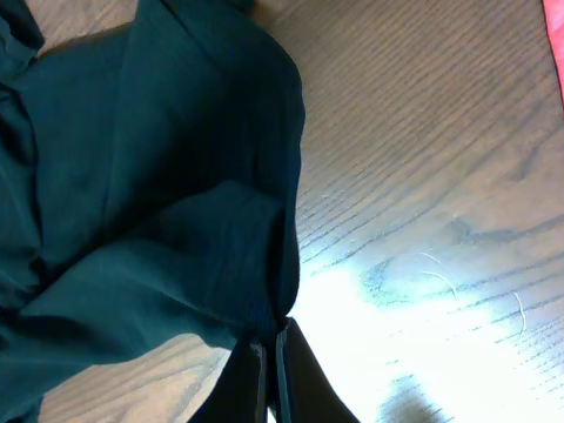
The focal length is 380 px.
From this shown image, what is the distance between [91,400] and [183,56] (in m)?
0.321

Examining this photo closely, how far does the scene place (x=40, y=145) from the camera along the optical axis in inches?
11.66

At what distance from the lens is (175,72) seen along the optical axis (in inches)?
9.95

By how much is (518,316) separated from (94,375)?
359 millimetres

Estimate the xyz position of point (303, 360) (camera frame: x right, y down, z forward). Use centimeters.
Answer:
(0.4, 2.8, 7.1)

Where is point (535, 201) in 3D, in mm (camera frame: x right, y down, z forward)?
(169, -7, 259)

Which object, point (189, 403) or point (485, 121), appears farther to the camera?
point (189, 403)

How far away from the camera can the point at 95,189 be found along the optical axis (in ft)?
0.973

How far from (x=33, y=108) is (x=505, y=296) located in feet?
1.254

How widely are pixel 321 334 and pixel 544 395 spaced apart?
0.168 metres

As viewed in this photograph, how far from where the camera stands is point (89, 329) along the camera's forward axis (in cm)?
28.5

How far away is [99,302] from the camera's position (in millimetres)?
274

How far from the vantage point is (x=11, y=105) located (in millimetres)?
292

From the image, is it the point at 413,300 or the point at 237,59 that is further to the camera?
the point at 413,300

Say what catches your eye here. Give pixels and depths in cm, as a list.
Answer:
- dark fabric (132, 212): 28.5 cm

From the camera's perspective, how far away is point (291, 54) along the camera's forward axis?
26.2cm

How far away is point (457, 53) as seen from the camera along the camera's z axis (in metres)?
0.247

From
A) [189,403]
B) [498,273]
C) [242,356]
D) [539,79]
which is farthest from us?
[189,403]
